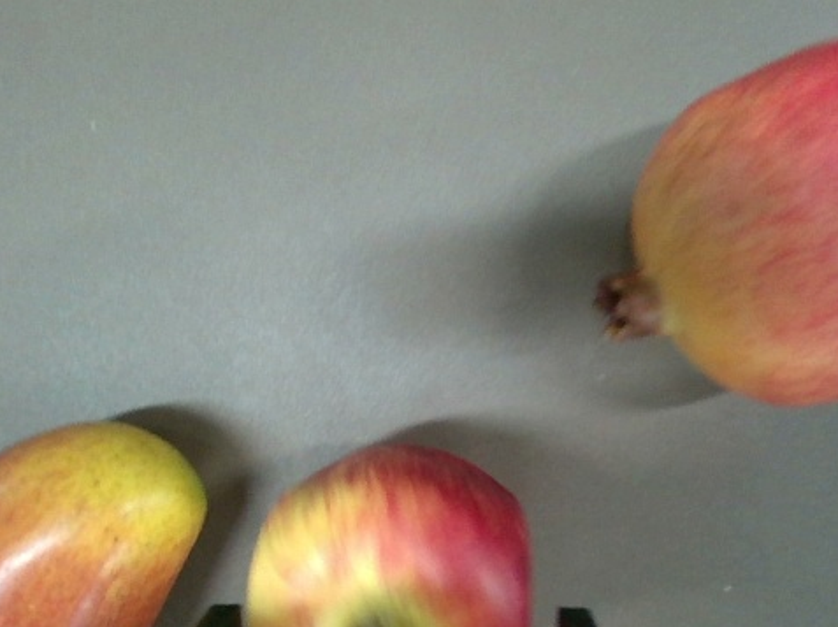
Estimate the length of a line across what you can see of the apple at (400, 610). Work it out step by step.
Physical size ≈ 6.0 cm
Edge pixels: (246, 610), (529, 610)
Size in pixels = 529 − 246 = 283 px
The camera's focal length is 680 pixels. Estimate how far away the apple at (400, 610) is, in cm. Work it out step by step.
Distance from the camera = focal length × physical size / size in pixels = 680 × 6.0 / 283 = 14.4 cm
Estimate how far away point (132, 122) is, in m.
0.19
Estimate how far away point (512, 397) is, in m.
0.19
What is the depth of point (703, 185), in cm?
12.7
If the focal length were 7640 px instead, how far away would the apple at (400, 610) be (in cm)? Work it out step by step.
Distance from the camera = focal length × physical size / size in pixels = 7640 × 6.0 / 283 = 162.0 cm
